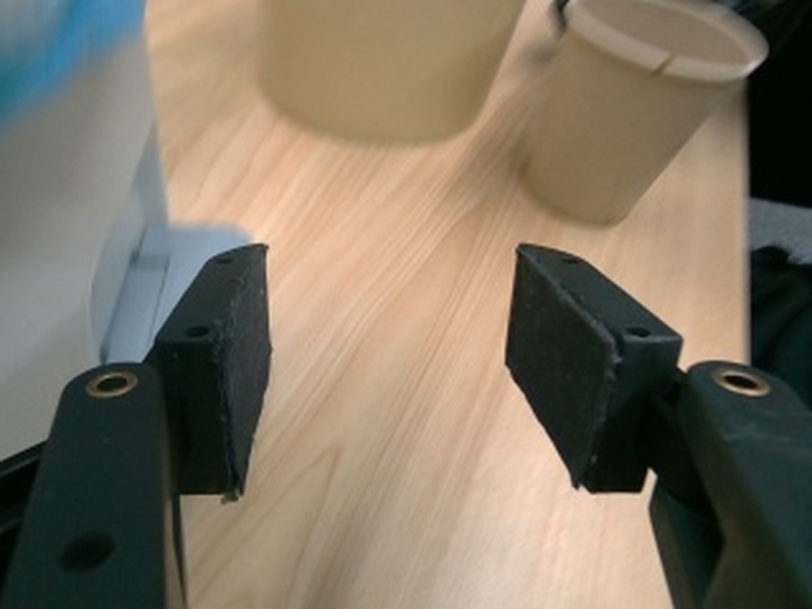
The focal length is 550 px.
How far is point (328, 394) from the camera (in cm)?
18.7
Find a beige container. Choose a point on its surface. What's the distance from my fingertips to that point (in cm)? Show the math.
Where the fingertips would meet: at (377, 280), depth ≈ 10.8 cm
Beige container: at (655, 57), depth ≈ 19.6 cm
Ahead = object depth − fingertip depth = 19.6 − 10.8 = 8.8 cm
Right of the fingertips ≈ 10.4 cm
Down from the fingertips ≈ -8.4 cm
Distance = √(ahead² + right² + down²) = √(8.8² + 10.4² + (-8.4)²) = 16.0 cm
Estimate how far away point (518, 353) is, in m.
0.11
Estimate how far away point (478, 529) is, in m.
0.16
